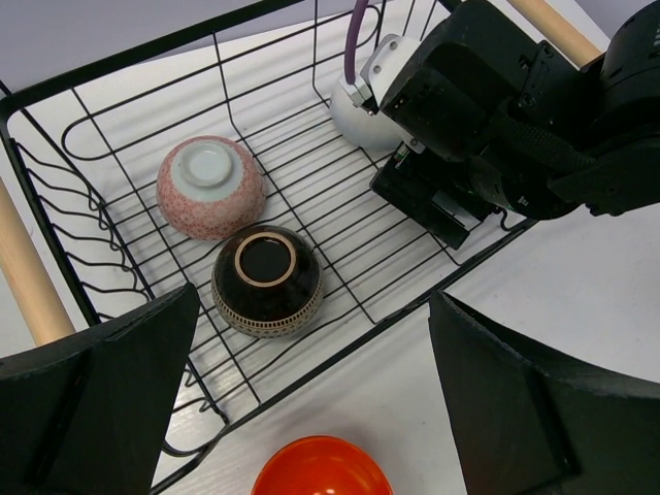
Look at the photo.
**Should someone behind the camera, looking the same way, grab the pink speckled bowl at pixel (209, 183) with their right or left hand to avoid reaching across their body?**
left

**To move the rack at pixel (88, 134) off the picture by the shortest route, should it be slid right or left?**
left

